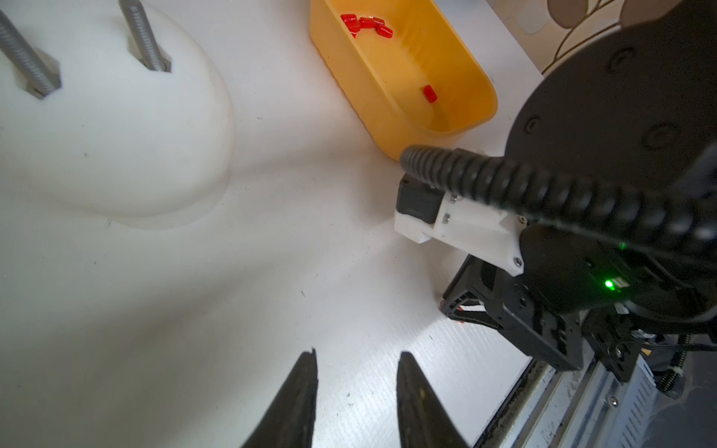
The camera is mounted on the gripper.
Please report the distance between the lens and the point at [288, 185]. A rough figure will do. about 24 cm
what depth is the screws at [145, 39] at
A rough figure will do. about 11 cm
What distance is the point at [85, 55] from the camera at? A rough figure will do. about 10 cm
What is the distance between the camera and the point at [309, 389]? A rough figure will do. about 8 cm
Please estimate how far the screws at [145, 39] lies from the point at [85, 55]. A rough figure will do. about 2 cm
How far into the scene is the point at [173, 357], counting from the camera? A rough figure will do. about 17 cm
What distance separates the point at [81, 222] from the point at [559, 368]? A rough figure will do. about 33 cm
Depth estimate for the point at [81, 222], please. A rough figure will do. about 18 cm
